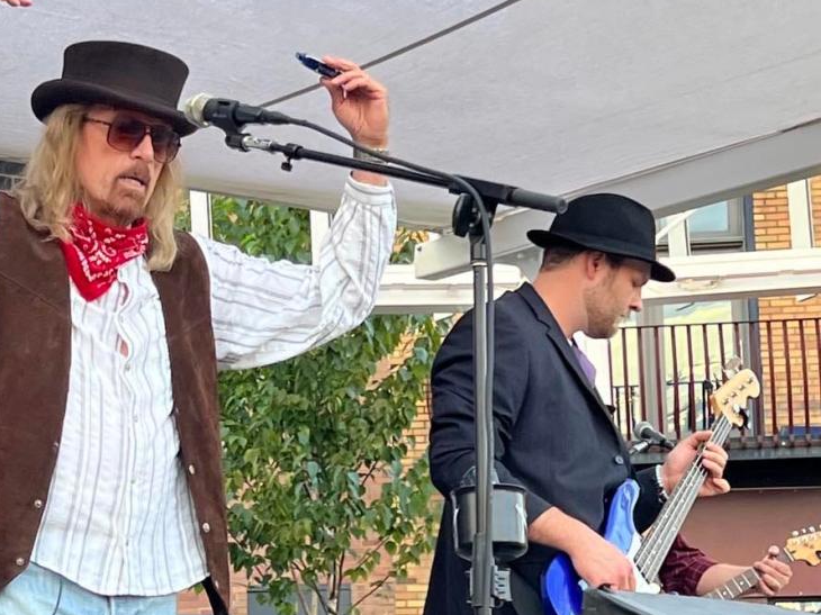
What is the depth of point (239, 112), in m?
3.150
